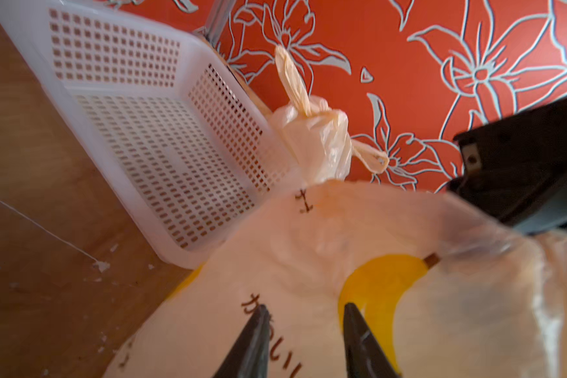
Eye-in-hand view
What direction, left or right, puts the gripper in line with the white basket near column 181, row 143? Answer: Left.
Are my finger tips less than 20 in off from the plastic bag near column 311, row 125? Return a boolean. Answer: True
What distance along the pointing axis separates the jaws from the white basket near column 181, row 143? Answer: 12 in.
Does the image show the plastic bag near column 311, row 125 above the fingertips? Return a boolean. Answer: True.
